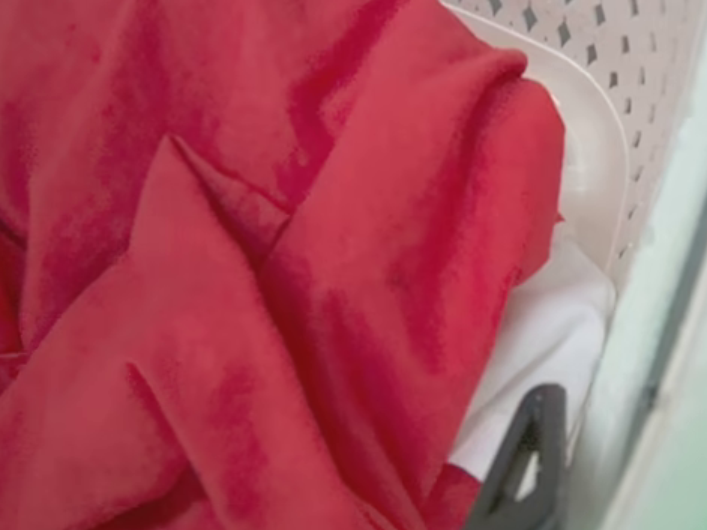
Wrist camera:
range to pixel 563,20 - 0.255 m
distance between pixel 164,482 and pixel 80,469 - 0.022 m
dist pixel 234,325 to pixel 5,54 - 0.115 m
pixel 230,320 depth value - 0.220 m
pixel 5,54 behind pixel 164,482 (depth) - 0.041 m
